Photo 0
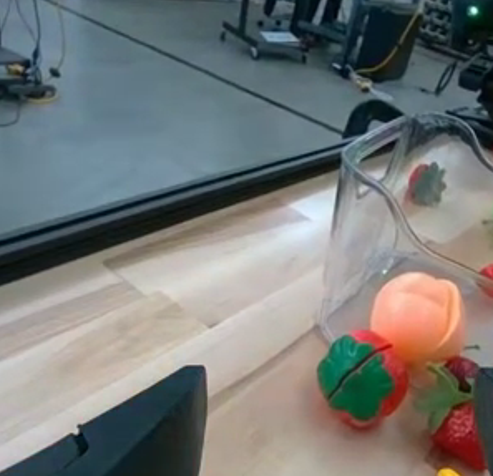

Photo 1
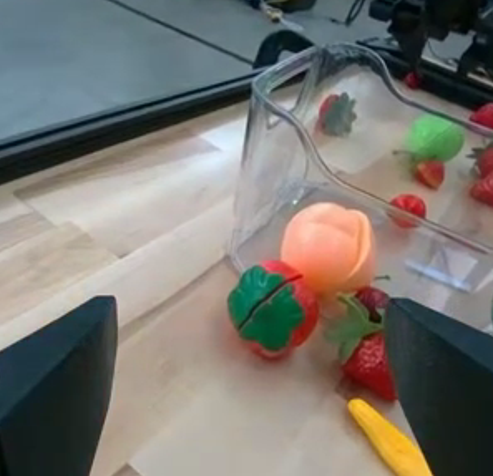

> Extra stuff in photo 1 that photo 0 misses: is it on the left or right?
right
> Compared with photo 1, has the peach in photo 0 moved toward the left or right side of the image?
right
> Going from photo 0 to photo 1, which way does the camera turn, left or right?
right
